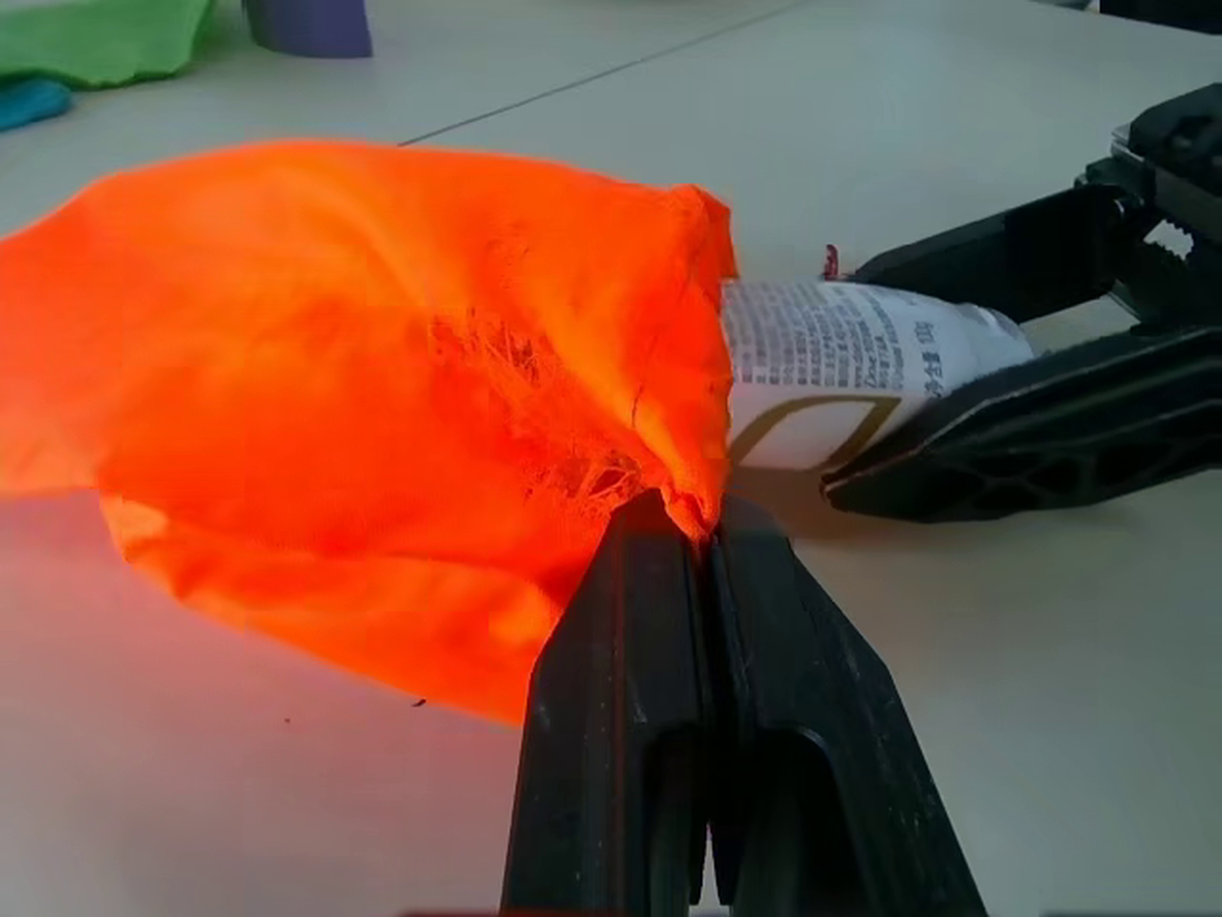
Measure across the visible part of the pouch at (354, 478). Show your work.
Physical size ≈ 8.9 cm
Endpoints: (339, 667), (381, 145)
Size in pixels = √((381 - 339)² + (667 - 145)²) = 524 px
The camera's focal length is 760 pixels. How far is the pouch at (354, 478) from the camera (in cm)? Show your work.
Depth = focal length · physical size / size in pixels = 760 · 8.9 / 524 = 12.9 cm
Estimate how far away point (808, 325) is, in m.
0.134
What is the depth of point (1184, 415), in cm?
11.5
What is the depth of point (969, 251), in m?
0.163
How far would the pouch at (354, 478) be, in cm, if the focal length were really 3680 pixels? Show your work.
Depth = focal length · physical size / size in pixels = 3680 · 8.9 / 524 = 62.5 cm
